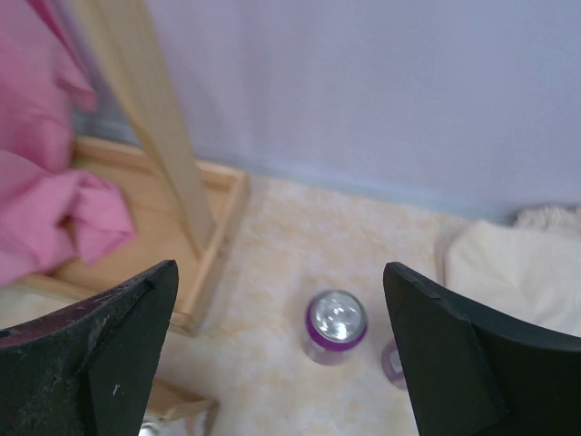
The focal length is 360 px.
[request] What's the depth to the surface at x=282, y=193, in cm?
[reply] Approx. 57.0 cm.
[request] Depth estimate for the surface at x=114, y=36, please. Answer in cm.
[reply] Approx. 21.2 cm.
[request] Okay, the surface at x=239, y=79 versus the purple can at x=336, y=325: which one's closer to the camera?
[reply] The purple can at x=336, y=325.
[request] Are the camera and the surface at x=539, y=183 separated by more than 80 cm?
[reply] No.
